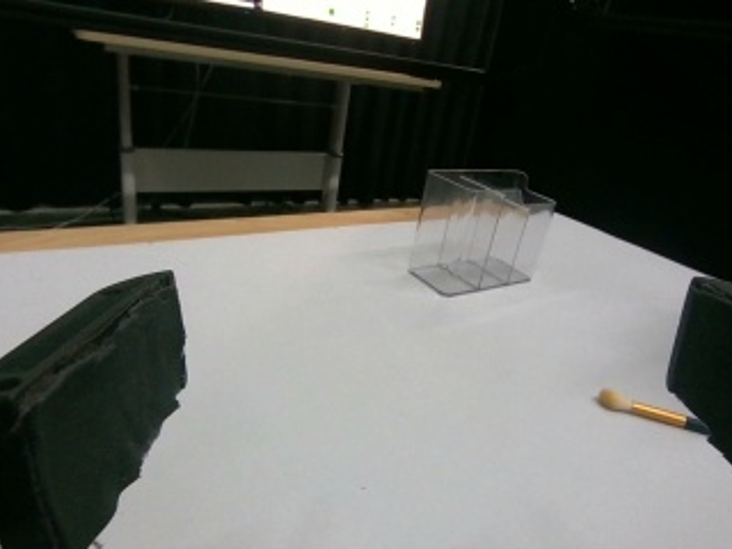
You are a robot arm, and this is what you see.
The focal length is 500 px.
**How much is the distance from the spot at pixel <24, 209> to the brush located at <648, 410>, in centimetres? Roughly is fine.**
Around 225 centimetres.

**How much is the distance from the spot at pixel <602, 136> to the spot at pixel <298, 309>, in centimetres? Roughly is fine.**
Around 95 centimetres.

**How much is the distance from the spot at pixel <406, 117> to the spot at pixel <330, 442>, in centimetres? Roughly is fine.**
Around 251 centimetres.

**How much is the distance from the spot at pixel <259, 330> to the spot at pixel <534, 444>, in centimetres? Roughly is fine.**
Around 20 centimetres.

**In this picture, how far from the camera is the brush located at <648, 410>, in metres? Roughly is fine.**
Around 0.33 metres.

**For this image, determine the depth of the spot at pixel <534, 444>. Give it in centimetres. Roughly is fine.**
Looks like 29 centimetres.

